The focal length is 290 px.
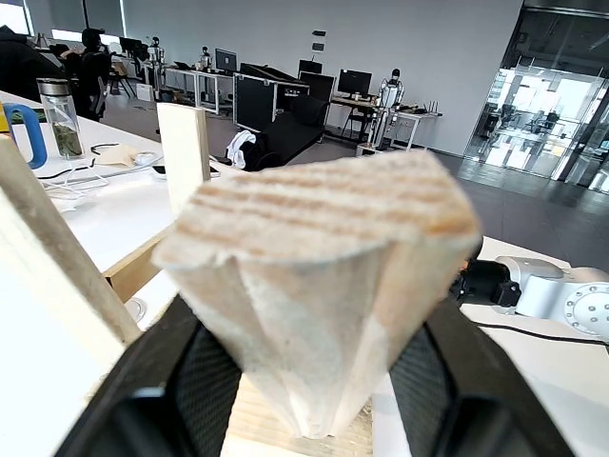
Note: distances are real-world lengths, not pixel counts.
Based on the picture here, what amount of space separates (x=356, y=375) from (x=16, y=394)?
33.3cm

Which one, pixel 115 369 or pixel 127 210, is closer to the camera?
pixel 115 369

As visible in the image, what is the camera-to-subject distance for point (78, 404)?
0.25 meters

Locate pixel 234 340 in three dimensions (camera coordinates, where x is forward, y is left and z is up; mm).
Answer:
(66, 17, -21)

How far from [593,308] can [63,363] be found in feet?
1.69

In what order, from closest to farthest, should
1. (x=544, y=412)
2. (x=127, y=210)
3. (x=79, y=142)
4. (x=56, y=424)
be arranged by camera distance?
1. (x=544, y=412)
2. (x=56, y=424)
3. (x=127, y=210)
4. (x=79, y=142)

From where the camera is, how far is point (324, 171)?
64 millimetres

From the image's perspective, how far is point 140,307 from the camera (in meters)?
0.35

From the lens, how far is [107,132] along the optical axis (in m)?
1.03

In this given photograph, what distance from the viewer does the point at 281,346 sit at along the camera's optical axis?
0.212 ft

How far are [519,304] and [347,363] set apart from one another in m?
0.31

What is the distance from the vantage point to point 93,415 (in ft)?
0.17

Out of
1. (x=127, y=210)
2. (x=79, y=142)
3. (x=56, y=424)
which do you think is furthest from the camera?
(x=79, y=142)

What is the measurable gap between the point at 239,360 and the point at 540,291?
0.33m

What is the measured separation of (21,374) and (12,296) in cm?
13.2

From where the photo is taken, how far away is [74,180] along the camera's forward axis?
642 millimetres

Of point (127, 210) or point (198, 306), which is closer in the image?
point (198, 306)

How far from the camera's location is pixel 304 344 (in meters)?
0.06

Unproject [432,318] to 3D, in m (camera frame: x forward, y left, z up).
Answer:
(0.065, -0.027, -0.015)

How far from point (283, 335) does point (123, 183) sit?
30.17 inches

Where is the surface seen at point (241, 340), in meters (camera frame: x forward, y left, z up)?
(0.065, 0.016, -0.021)

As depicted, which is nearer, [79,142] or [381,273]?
[381,273]

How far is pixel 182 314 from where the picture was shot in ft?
0.21
